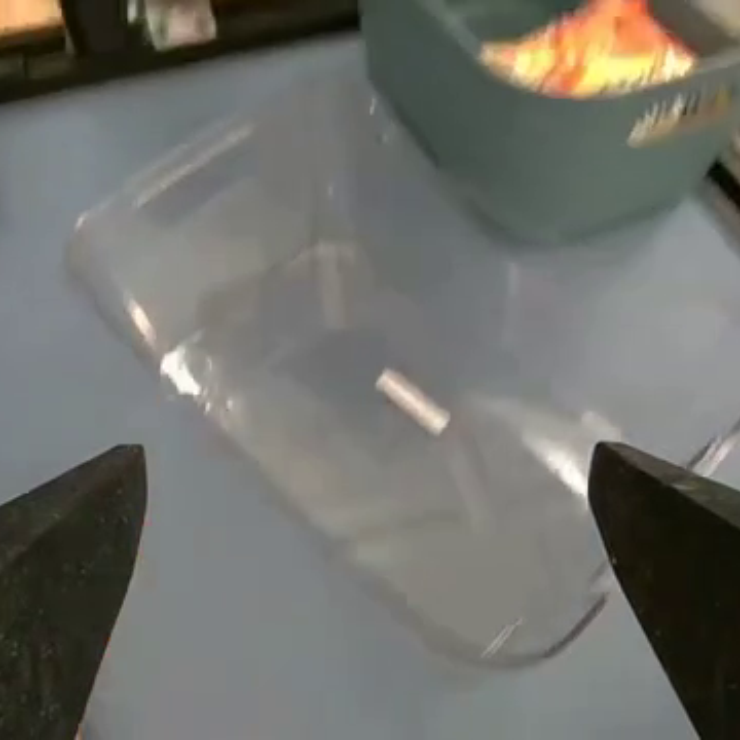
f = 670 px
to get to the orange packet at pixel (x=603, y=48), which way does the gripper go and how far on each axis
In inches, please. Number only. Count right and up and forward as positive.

(5.8, 3.6, 12.5)

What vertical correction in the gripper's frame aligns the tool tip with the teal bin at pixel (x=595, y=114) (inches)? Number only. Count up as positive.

2.2

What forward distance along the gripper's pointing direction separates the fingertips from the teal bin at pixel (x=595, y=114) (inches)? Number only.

9.3

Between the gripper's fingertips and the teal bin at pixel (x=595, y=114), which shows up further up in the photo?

the teal bin at pixel (x=595, y=114)

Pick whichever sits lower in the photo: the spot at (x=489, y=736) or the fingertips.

the spot at (x=489, y=736)

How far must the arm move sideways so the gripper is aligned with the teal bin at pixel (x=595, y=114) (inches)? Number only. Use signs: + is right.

4.6

